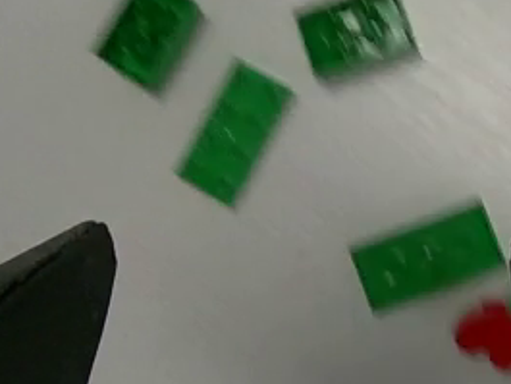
How long does the green lego near (448, 249) measure from end to end?
~6.6 cm
Camera-to-green lego near (448, 249) range?
~35.1 cm
Set the gripper width for the green lego near (448, 249): how wide is it?
~3.3 cm
Looking at this photo, what's the depth of the green brick near (147, 39)?
~37.4 cm
